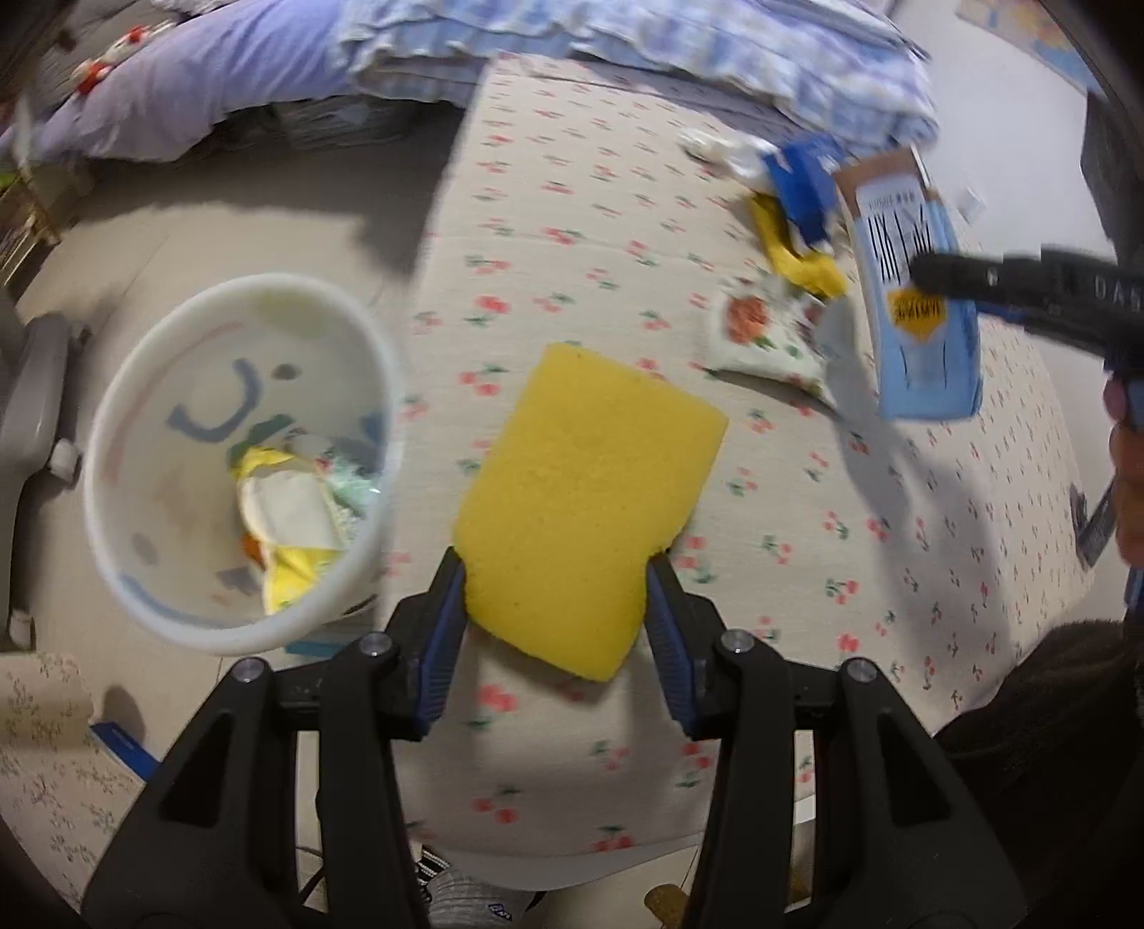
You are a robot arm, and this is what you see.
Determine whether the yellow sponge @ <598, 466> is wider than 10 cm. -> No.
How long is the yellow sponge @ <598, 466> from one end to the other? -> 8.6 cm.
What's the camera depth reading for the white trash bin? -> 22.8 cm.
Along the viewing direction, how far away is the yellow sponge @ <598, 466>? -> 12.1 cm.
